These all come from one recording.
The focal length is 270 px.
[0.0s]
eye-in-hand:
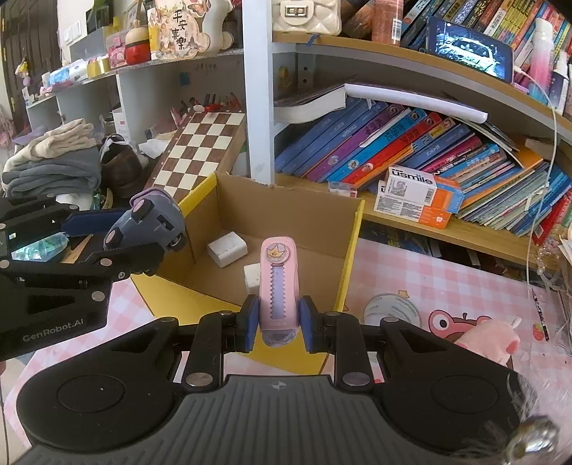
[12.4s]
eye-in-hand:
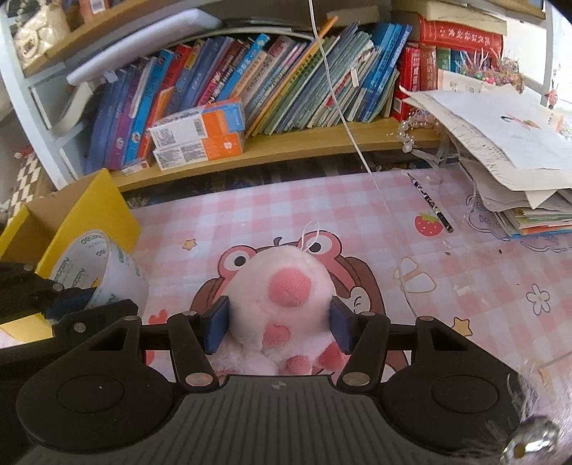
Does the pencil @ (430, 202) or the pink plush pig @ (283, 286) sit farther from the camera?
pencil
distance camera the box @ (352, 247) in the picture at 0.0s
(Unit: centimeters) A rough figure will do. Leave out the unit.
28
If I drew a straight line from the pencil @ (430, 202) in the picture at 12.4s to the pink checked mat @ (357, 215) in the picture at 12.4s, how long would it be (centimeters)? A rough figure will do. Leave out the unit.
10
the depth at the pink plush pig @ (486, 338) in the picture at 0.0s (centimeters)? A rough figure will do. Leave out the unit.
24
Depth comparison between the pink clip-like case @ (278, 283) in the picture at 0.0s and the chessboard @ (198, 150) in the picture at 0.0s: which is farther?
chessboard
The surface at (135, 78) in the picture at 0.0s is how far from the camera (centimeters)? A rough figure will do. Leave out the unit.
53
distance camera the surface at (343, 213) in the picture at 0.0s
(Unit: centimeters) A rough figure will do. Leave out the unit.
37
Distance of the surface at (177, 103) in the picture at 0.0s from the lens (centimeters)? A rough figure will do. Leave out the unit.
71
